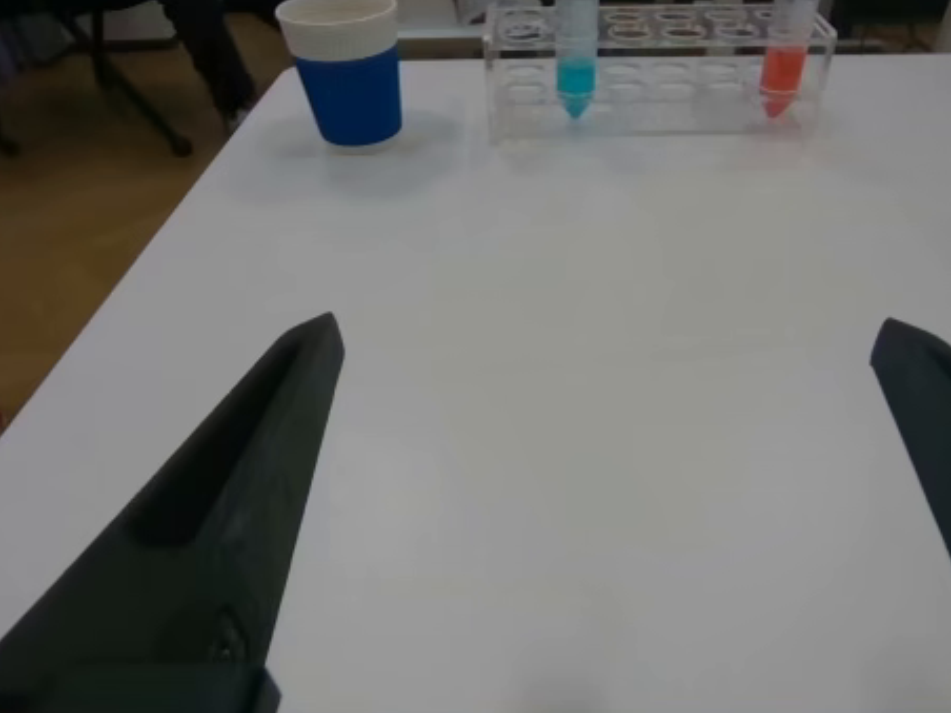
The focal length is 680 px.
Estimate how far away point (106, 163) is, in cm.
205.5
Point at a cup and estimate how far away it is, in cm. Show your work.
Pixel: (339, 22)
Opposite edges: (300, 72), (398, 68)
Size in pixels = √((398 - 300)² + (72 - 68)²) = 98 px
Real size ≈ 6.5 cm
Depth = focal length × real size / size in pixels = 680 × 6.5 / 98 = 45.1 cm
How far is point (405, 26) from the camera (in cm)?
197.6
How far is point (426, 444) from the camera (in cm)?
29.5
